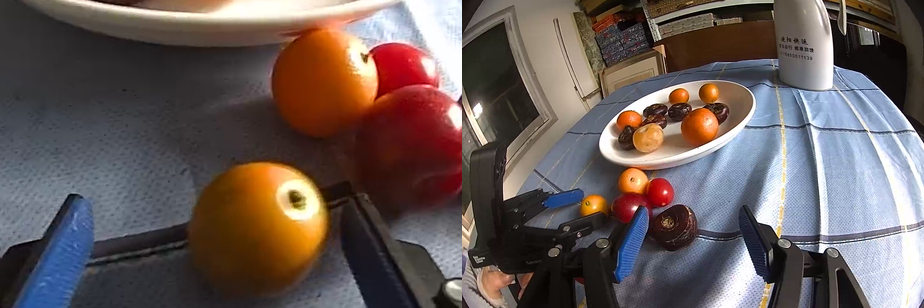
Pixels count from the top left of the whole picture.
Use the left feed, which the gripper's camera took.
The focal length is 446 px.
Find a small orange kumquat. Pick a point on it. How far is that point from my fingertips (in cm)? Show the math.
Where the fingertips would meet: pixel (214, 207), depth ≈ 13.1 cm
Small orange kumquat: pixel (258, 226), depth ≈ 10.1 cm
Forward = object depth − fingertip depth = 10.1 − 13.1 = -3.0 cm
Right of the fingertips ≈ 1.0 cm
Down from the fingertips ≈ -0.3 cm
Total distance = √(forward² + right² + down²) = √((-3.0)² + 1.0² + (-0.3)²) = 3.2 cm
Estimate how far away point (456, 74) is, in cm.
18.4
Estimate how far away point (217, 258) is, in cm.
10.3
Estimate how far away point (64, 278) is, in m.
0.088
